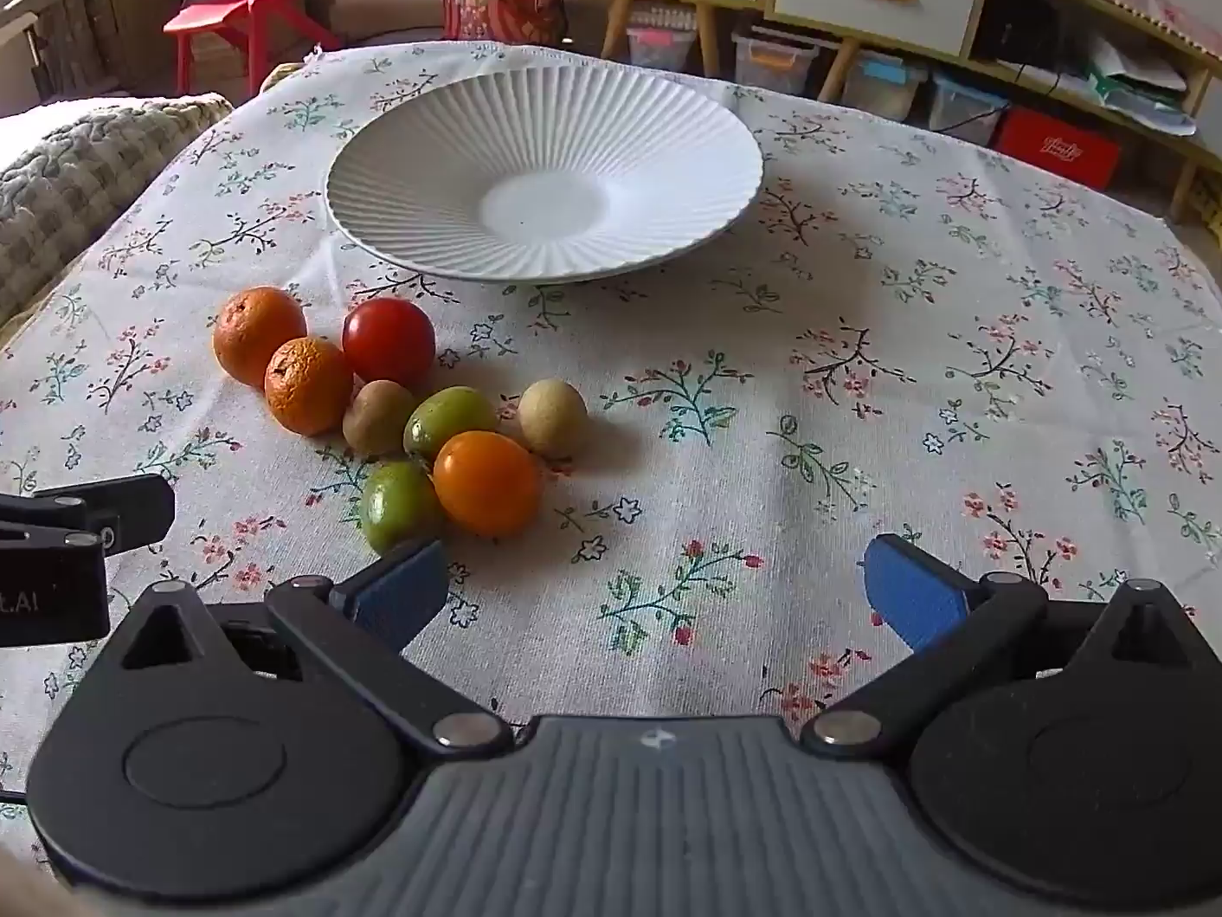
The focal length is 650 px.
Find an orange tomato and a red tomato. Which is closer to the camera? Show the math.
Orange tomato: pixel (485, 475), depth ≈ 18.7 cm
Red tomato: pixel (389, 335), depth ≈ 22.1 cm
Compare the depths: 18.7 < 22.1
Answer: orange tomato
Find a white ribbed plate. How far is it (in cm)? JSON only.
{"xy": [567, 171], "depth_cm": 33.5}
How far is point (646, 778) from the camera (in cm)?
5.0
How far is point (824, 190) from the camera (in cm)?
36.0
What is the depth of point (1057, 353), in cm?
28.6
